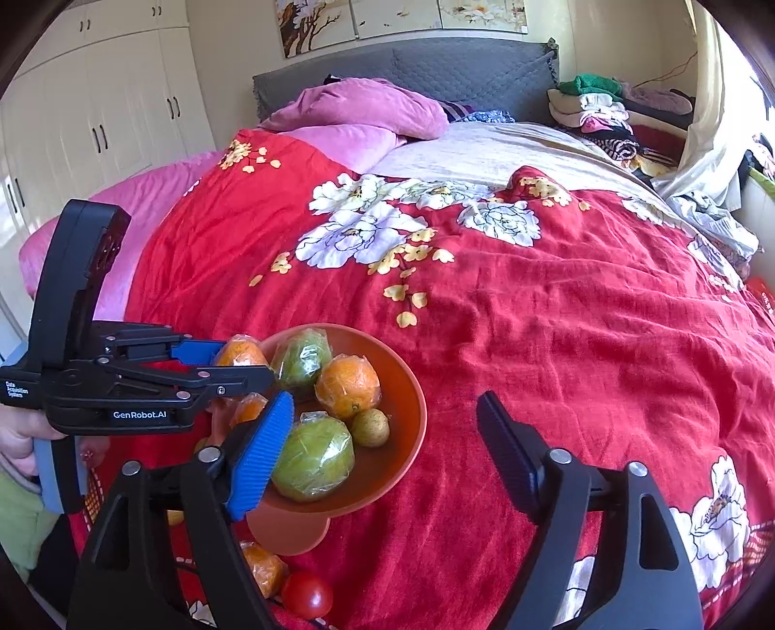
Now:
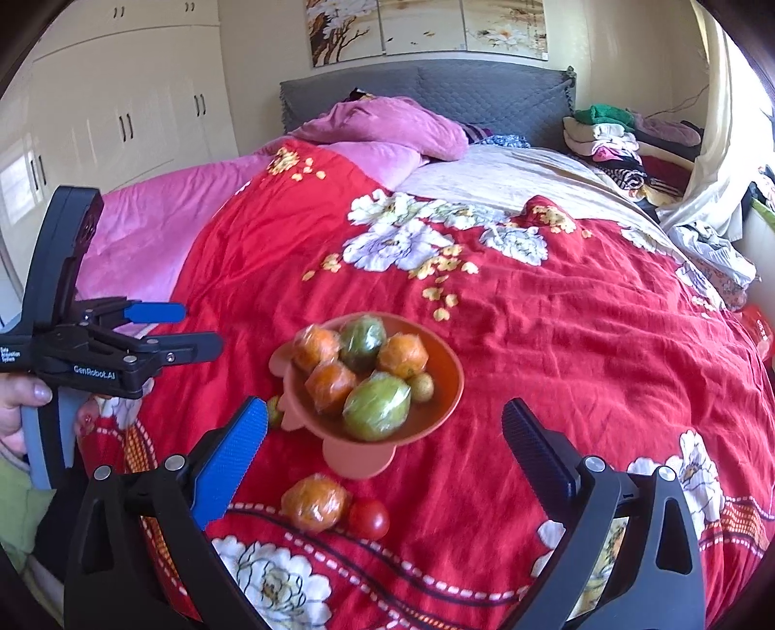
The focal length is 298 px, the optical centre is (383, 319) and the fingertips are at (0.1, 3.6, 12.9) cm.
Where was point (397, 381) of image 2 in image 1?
[335, 425]
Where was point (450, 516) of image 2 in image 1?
[405, 600]
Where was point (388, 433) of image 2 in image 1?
[324, 494]
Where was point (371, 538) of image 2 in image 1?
[310, 616]
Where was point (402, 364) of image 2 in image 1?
[341, 399]
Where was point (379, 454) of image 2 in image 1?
[311, 527]
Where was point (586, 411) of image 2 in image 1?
[599, 448]
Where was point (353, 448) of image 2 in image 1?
[281, 516]
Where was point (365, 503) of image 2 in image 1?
[302, 578]
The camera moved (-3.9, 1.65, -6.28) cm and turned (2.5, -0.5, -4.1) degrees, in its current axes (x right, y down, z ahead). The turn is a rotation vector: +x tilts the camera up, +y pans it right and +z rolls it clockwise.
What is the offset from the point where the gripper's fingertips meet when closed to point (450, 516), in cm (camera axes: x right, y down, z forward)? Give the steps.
Same point in image 1: (405, 600)
Lens distortion: too large to triangulate
Depth by eye ≈ 15.0 cm
Right of the camera ≈ 4.1 cm
Down from the camera ≈ 12.1 cm
From the fingertips = (right, down, depth) - fingertips = (4.1, 12.1, 15.0) - (0.1, 3.6, 12.9) = (4.0, 8.5, 2.1) cm
Is that point where the fingertips would close? no
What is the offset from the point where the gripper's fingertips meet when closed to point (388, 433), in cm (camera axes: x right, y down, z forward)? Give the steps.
Same point in image 1: (324, 494)
Lens distortion: too large to triangulate
Depth by eye ≈ 18.9 cm
Right of the camera ≈ 0.3 cm
Down from the camera ≈ 7.6 cm
From the fingertips = (right, down, depth) - fingertips = (0.3, 7.6, 18.9) - (0.1, 3.6, 12.9) = (0.2, 4.0, 6.0) cm
Is that point where the fingertips would close? no
